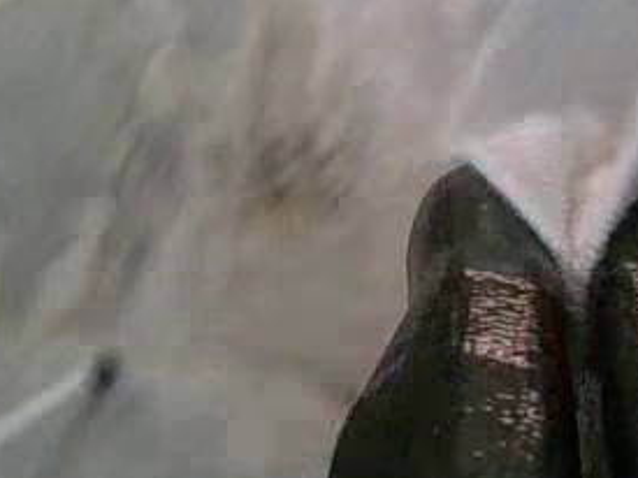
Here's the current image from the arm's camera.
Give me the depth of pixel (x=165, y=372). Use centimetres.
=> roughly 103.8 centimetres
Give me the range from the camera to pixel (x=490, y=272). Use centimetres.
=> roughly 7.1 centimetres
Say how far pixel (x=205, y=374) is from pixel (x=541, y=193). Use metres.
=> roughly 0.952 metres
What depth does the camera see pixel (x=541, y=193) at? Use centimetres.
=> roughly 8.7 centimetres
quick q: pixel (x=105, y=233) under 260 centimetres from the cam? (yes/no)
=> yes
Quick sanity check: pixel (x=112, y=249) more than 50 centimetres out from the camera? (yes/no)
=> yes
